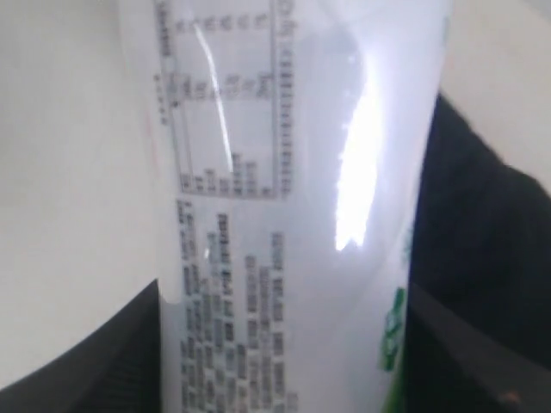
Q: What distance is there between the spot at (66, 356) and the spot at (146, 256)?
A. 8.4 inches
B. 5.3 inches
C. 3.4 inches
A: A
Q: Need the closer of the spot at (498, 125) and the spot at (146, 256) to the camera.
A. the spot at (146, 256)
B. the spot at (498, 125)
A: A
Q: between the spot at (95, 237) and the spot at (467, 344) which is further from camera
A. the spot at (95, 237)
B. the spot at (467, 344)
A: A
Q: Is it the case that the spot at (66, 356) is closer to the camera than the spot at (12, 258)?
A. Yes
B. No
A: A
Q: Less than 1.9 inches between the lens and the spot at (443, 372)?
A. Yes
B. No
A: B
Q: How much is the distance from the spot at (467, 344) to the spot at (95, 237)?
A. 5.1 inches
B. 19.1 inches
C. 9.9 inches
A: C
